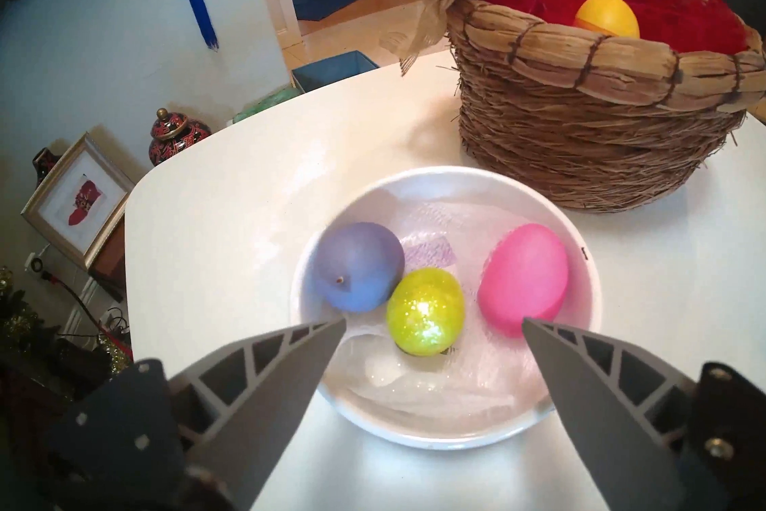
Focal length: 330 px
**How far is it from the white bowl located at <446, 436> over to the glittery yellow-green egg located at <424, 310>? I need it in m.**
0.047 meters

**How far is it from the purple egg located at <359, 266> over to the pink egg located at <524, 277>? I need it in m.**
0.072 meters

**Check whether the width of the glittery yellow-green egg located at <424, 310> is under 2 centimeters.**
nope

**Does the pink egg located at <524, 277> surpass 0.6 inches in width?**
yep

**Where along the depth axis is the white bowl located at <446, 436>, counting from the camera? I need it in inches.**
4.2 inches

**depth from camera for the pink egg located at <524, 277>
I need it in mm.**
144 millimeters

